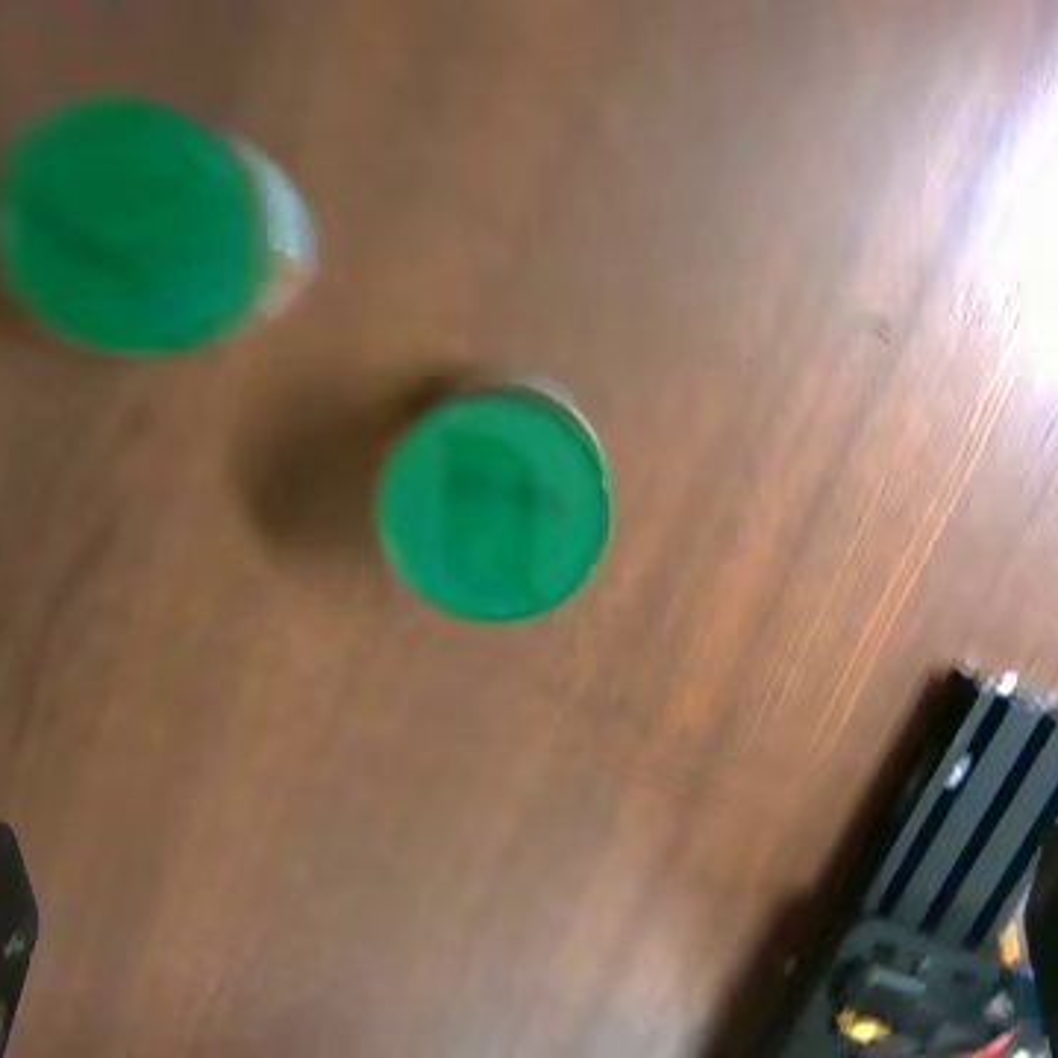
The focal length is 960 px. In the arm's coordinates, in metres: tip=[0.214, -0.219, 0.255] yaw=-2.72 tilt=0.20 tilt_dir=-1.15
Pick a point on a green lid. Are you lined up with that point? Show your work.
Green lid: at (495, 480)
Spot straight below the gripper: (544, 506)
Gap right in the picture ≈ -0.013 m
Gap up in the picture ≈ 0.007 m
Picture right, in the arm's axes = (cos(yaw), sin(yaw)) = (cos(-2.72), sin(-2.72)) = (-0.912, -0.409)
Picture up, in the arm's axes = (-sin(yaw), cos(yaw)) = (0.409, -0.912)
Move = gap right × picture right + gap up × picture up = -0.013 × (-0.912, -0.409) + 0.007 × (0.409, -0.912) = (0.015, -0.001) m
New position = tip + move = (0.214, -0.219) + (0.015, -0.001) = (0.229, -0.220) m
Distance to move = √(0.015² + (-0.001)²) = 0.015 m
Lined up (within 0.02 m)? 0.015 < 0.02, so yes
